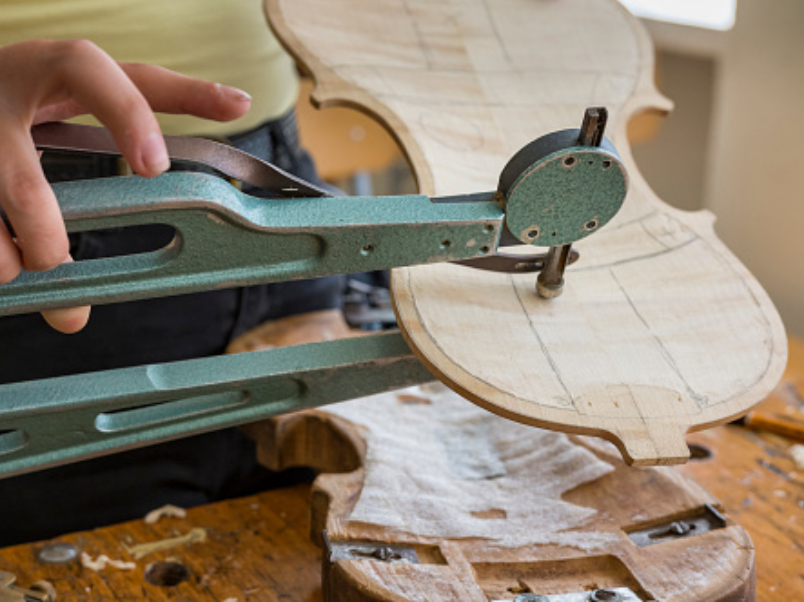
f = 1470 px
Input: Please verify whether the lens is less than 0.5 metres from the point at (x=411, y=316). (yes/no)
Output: no
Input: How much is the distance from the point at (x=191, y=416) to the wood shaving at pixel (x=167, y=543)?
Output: 0.093 metres
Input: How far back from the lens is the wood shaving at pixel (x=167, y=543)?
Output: 0.727 metres
